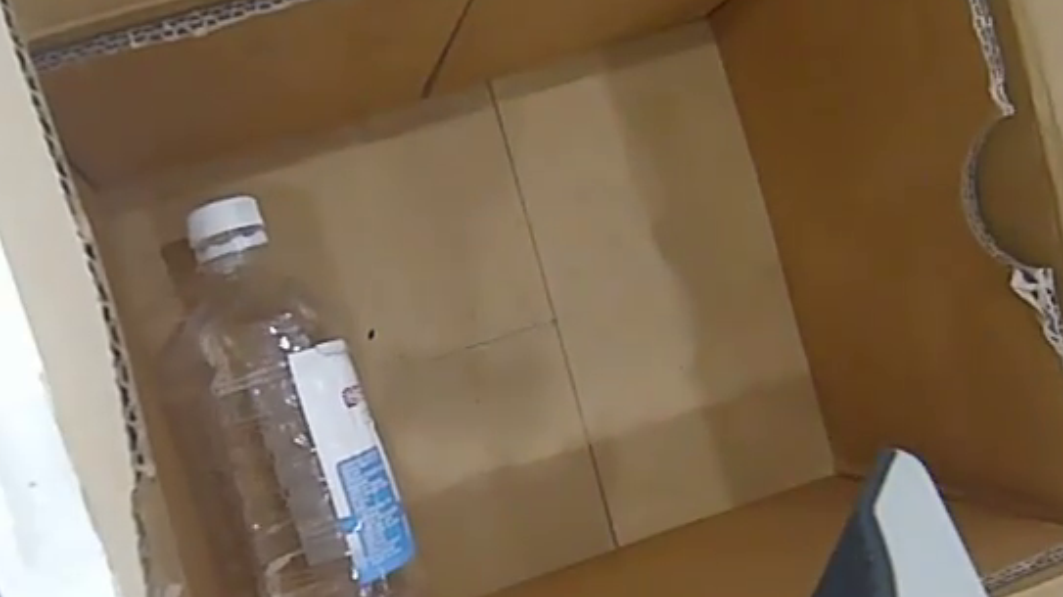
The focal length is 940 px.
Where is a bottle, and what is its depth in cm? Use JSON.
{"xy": [265, 386], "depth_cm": 35.2}
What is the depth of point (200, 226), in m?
0.361
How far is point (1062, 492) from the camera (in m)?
0.314
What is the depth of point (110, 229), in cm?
39.5
